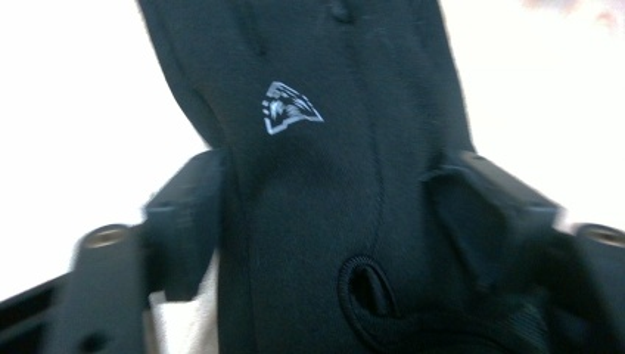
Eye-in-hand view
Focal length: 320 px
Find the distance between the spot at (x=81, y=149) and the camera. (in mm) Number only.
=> 109
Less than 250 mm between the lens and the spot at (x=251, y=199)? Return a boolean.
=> true
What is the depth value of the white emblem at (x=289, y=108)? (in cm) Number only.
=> 11.5
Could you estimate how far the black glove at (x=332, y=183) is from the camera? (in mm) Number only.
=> 101
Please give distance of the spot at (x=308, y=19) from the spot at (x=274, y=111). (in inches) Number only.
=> 1.7
